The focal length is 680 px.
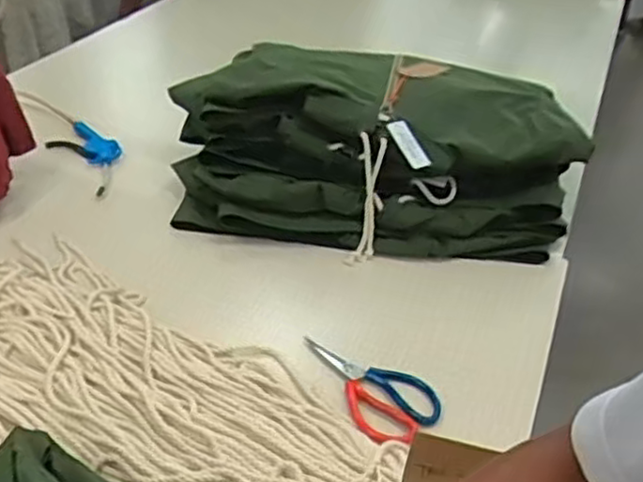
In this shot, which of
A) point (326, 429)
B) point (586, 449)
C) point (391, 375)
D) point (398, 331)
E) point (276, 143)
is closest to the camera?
point (586, 449)

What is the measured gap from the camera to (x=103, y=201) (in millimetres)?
1075

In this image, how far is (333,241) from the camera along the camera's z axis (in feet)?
3.36

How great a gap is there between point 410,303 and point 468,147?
0.815 feet

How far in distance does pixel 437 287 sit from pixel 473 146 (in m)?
0.22

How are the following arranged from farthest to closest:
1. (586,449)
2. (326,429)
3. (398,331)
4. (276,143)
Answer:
(276,143)
(398,331)
(326,429)
(586,449)

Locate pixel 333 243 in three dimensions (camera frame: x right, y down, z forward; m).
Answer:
(0.018, 0.004, 1.024)

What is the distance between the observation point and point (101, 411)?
74.6 cm

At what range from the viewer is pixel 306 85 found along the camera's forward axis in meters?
1.02

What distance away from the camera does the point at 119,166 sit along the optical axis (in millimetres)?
1222

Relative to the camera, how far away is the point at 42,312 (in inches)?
33.10

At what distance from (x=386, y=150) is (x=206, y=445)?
507 millimetres

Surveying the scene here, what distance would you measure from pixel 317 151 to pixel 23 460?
0.61 metres

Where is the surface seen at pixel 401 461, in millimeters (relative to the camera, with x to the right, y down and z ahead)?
(81, 223, 689)

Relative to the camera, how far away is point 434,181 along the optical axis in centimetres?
104.2

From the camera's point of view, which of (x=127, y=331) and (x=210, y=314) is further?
(x=210, y=314)

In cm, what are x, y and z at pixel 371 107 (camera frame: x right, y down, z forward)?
(7.6, -20.5, 104.5)

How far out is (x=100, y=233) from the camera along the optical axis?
1017mm

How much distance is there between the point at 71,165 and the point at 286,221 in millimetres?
419

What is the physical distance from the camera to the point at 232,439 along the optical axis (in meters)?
0.72

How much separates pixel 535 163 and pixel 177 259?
55.9cm

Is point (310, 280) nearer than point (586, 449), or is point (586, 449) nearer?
point (586, 449)

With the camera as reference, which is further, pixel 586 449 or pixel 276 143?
pixel 276 143
